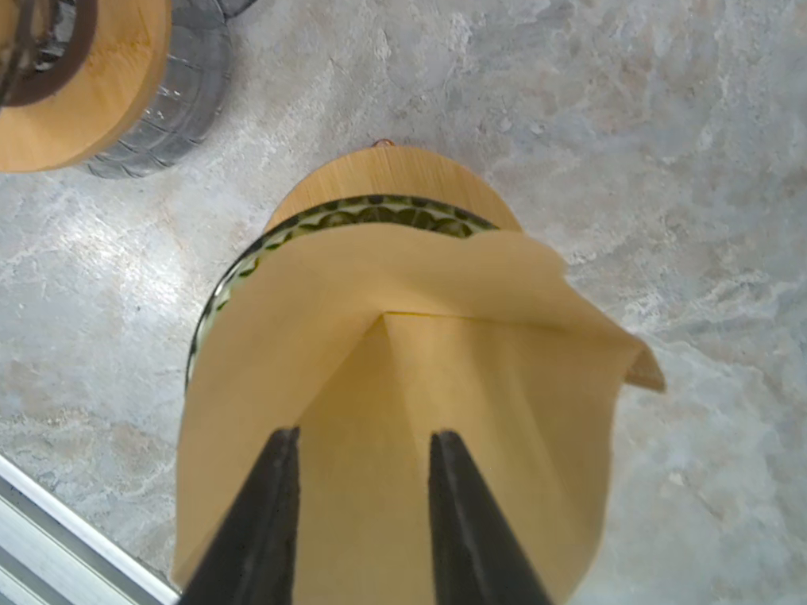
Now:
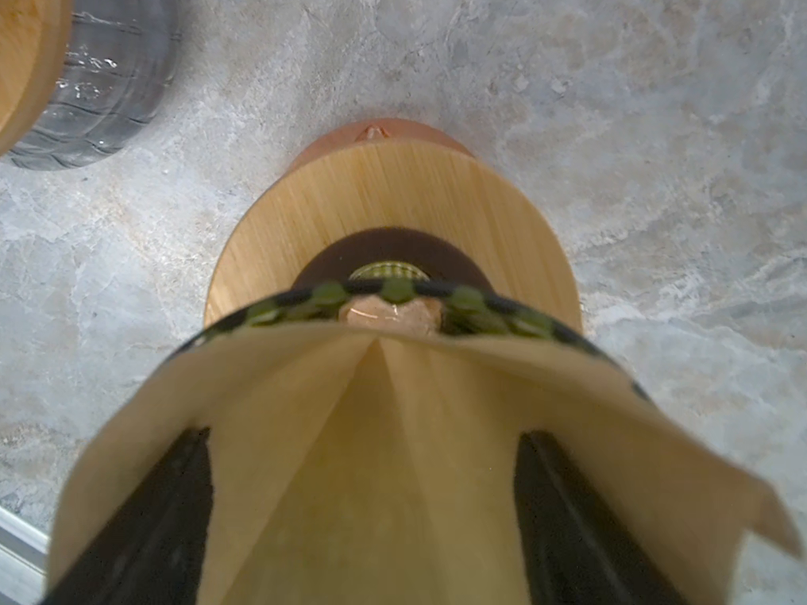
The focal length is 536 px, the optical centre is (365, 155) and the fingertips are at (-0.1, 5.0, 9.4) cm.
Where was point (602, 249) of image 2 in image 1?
[574, 268]
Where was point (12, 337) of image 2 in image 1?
[65, 325]
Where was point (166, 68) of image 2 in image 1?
[217, 100]
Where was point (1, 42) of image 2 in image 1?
[123, 62]
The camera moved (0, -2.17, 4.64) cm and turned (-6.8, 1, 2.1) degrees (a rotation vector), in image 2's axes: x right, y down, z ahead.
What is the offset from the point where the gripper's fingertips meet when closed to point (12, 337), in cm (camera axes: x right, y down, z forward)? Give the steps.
In image 1: (65, 325)
Lens distortion: small
Without the rotation = (65, 325) rotated by (6.8, -1, -2.1) degrees = (67, 269)
Shift in y = 269 - 337 = -68 px
Pixels from centre = 269 - 155 = 114 px
Depth = (focal length · move down - pixels from centre · move ahead) / shift = (536 · (-2.17) - 114 · 4.64) / (-68) = (-1163.12 - 528.96) / (-68) = -1692.08 / (-68) = 24.9 cm
Right of the camera ≈ -16.4 cm
Down from the camera ≈ 7.9 cm
Offset = (right, down, depth) - fingertips = (-16.4, 7.9, 24.9) - (-0.1, 5.0, 9.4) = (-16.3, 2.9, 15.5) cm
Between the fingers? no
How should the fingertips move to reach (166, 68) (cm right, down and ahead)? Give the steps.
In image 1: (217, 100)
Lens distortion: small
Without the rotation = (217, 100) rotated by (6.8, -1, -2.1) degrees = (201, 40)
Shift in x = 201 - 166 = 35 px
Pixels from centre = 201 - 365 = -164 px
Depth = (focal length · move right - pixels from centre · move ahead) / shift = (536 · 0 - (-164) · 4.64) / 35 = (0 - (-760.96)) / 35 = 760.96 / 35 = 21.7 cm
Right of the camera ≈ -8.0 cm
Down from the camera ≈ -3.3 cm
Offset = (right, down, depth) - fingertips = (-8.0, -3.3, 21.7) - (-0.1, 5.0, 9.4) = (-7.9, -8.3, 12.3) cm
Between the fingers? no
